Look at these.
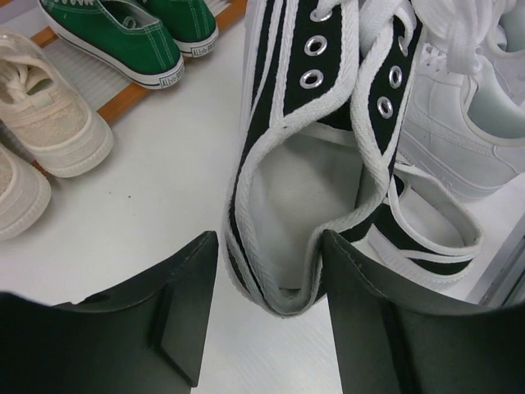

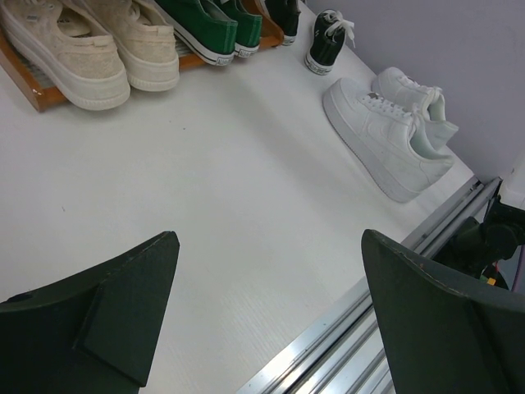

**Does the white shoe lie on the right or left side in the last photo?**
left

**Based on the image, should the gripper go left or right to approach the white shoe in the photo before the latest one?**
left

